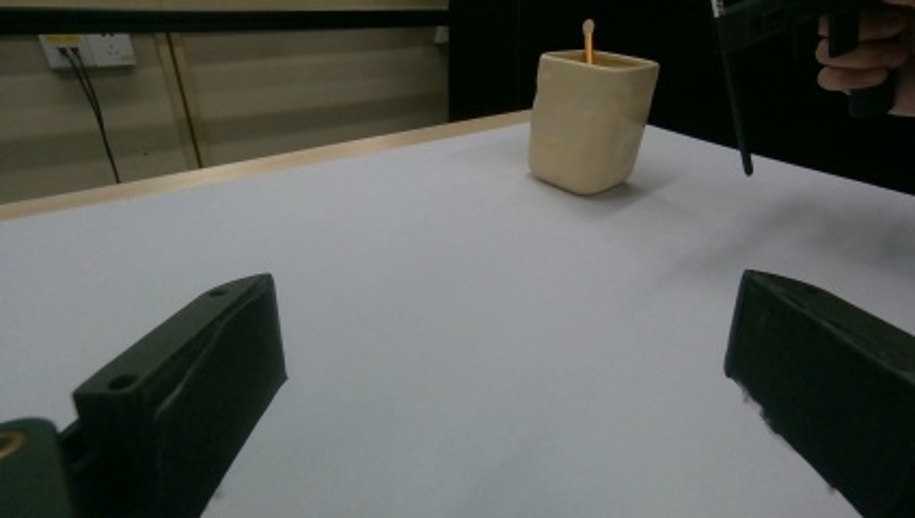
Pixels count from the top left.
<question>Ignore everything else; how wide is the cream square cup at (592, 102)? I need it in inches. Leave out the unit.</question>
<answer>4</answer>
